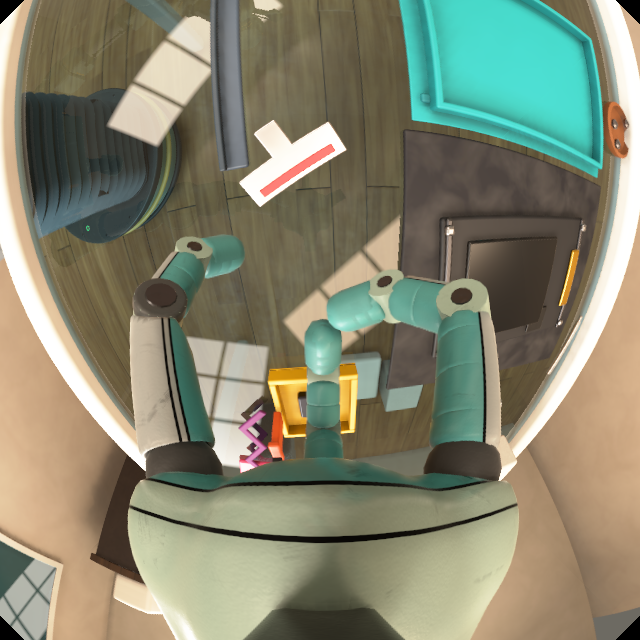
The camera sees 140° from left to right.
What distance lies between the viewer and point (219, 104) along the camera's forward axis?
0.512 feet

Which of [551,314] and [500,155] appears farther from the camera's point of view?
[551,314]

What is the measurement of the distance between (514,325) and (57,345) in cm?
66.9

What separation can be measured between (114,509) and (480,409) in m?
1.93

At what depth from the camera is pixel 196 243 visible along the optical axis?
0.10 metres

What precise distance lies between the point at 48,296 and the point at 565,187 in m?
0.73

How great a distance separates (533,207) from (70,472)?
7.645 ft

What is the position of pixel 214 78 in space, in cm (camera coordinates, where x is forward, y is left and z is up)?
(14.0, 8.8, 20.2)

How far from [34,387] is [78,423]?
0.45 metres

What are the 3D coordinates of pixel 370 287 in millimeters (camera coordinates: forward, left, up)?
(103, -20, 13)

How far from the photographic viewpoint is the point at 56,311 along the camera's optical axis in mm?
256

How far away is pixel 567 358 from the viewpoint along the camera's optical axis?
1.222 ft

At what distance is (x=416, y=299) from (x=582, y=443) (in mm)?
2473

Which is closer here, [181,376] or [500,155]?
[181,376]

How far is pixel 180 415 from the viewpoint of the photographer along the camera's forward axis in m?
0.05

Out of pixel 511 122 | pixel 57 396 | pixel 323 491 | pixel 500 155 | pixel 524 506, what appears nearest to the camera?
pixel 323 491

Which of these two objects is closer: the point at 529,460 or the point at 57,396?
the point at 57,396

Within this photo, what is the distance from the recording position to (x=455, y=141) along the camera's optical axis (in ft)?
0.60

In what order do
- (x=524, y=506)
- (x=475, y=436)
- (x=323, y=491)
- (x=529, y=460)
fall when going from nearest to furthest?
(x=323, y=491)
(x=475, y=436)
(x=524, y=506)
(x=529, y=460)

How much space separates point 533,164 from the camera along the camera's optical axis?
0.614 feet

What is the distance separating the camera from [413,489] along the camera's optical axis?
29 millimetres

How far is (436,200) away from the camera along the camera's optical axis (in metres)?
0.22

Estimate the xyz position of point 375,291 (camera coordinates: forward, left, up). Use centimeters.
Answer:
(10.0, -2.2, 1.1)
